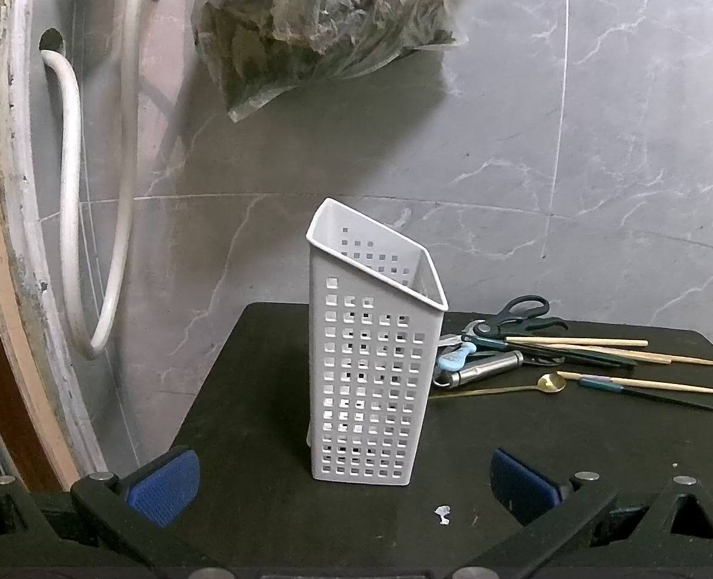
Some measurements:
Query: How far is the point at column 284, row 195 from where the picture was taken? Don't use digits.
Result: Fifty-two centimetres.
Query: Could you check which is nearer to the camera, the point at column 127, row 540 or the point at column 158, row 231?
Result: The point at column 127, row 540.
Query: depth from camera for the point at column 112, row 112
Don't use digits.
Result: Forty-seven centimetres.
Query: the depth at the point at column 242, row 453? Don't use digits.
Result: Thirty-two centimetres.
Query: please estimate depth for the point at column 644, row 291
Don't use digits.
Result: Fifty-seven centimetres.
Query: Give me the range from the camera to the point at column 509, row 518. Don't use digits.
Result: Twenty-seven centimetres.
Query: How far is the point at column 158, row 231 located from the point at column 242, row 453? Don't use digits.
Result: Thirty-four centimetres.
